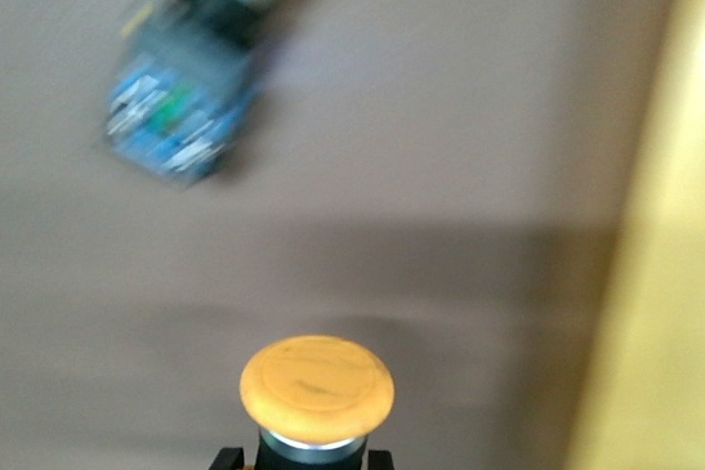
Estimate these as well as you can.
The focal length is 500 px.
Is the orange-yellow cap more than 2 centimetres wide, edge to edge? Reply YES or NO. YES
